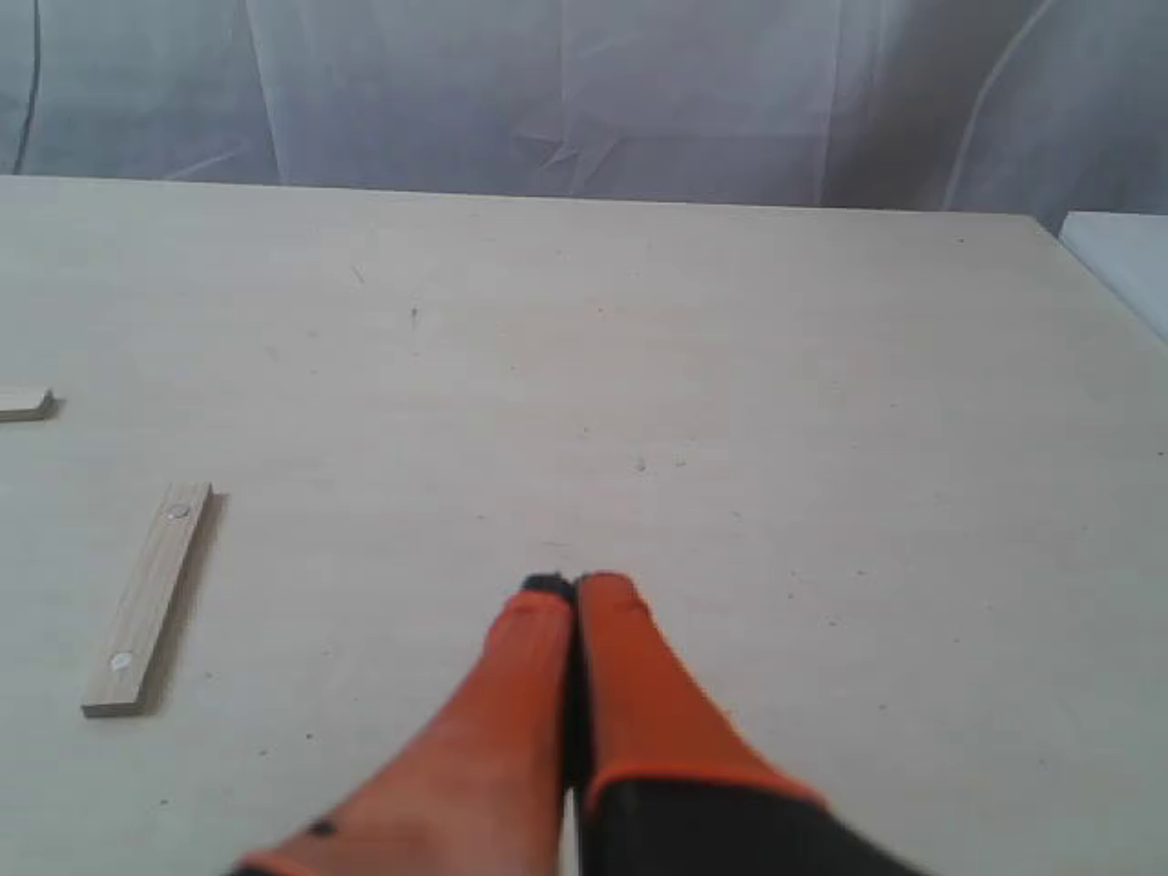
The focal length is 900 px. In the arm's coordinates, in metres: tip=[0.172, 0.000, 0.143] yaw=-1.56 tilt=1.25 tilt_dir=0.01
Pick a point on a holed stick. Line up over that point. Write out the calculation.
Holed stick: at (148, 599)
Where the gripper would land: below the image
Gap right in the image: about -0.157 m
Gap up in the image: about 0.147 m
Image right, in the arm's axes = (cos(yaw), sin(yaw)) = (cos(-1.56), sin(-1.56)) = (0.011, -1.000)
Image up, in the arm's axes = (-sin(yaw), cos(yaw)) = (1.000, 0.011)
Move = gap right * image right + gap up * image up = -0.157 * (0.011, -1.000) + 0.147 * (1.000, 0.011) = (0.145, 0.159) m
Target = tip + move = (0.172, 0.000) + (0.145, 0.159) = (0.317, 0.159) m
Distance to move = sqrt(0.145^2 + 0.159^2) = 0.215 m
Lined up before the move (within 0.02 m)? 0.215 >= 0.02, so no
